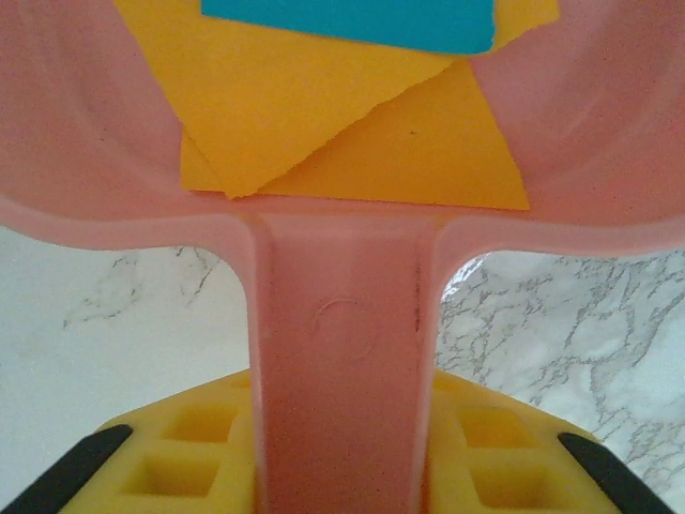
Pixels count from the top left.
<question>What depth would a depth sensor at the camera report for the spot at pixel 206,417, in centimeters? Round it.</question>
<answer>Approx. 7 cm</answer>
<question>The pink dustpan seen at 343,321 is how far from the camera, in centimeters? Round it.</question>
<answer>Approx. 6 cm</answer>
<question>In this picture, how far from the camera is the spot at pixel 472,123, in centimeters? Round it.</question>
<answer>Approx. 8 cm</answer>
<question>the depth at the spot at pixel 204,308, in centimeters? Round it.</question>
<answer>Approx. 13 cm</answer>
